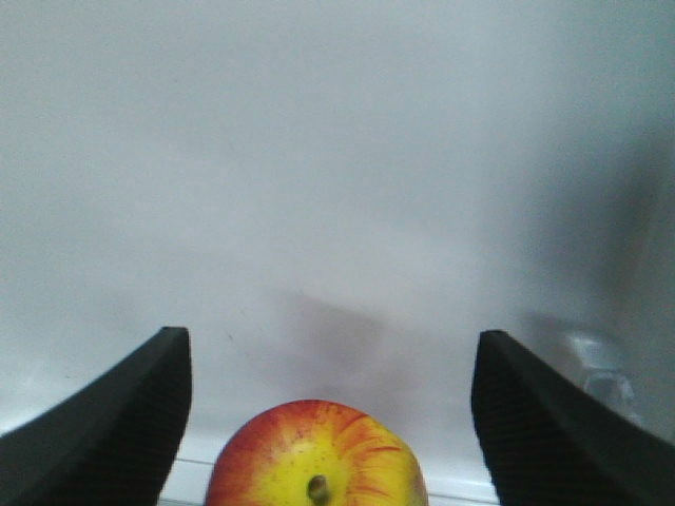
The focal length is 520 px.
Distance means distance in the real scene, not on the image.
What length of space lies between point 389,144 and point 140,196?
0.301 ft

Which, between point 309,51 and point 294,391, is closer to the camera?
point 309,51

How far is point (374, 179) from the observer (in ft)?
0.595

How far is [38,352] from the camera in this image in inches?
8.66

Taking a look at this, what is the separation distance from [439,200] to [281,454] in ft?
0.327

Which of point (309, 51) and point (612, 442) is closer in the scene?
point (612, 442)

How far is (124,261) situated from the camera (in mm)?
200

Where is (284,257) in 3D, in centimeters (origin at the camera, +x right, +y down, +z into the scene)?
(-2.0, 0.8, 19.5)

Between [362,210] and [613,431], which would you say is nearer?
[613,431]

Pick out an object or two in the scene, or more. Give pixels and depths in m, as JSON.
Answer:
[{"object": "apple", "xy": [315, 464], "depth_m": 0.169}]

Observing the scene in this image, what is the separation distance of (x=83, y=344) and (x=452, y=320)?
0.150 meters

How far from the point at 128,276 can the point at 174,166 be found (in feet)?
0.160

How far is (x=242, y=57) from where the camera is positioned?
0.569 feet

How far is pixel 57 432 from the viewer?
74 mm

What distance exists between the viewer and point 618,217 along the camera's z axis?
0.586 ft

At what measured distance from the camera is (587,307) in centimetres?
19.2

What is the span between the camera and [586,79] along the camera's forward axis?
0.543ft

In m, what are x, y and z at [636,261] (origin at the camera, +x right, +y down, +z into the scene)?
(0.104, 0.009, 0.185)
